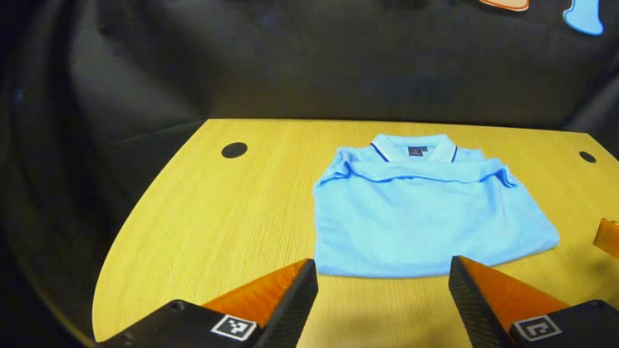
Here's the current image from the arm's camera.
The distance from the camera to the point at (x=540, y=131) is 47.0 centimeters.
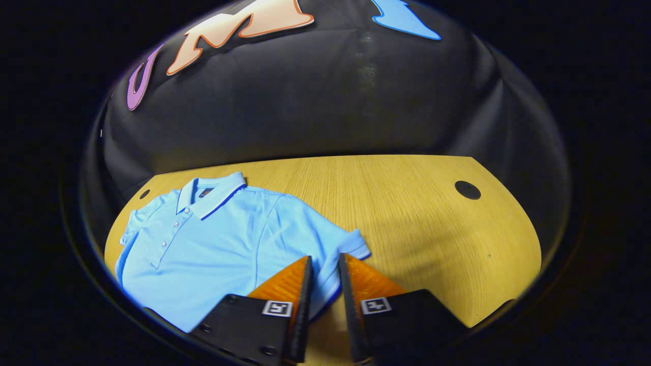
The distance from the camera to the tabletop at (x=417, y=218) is 17.6 centimeters.
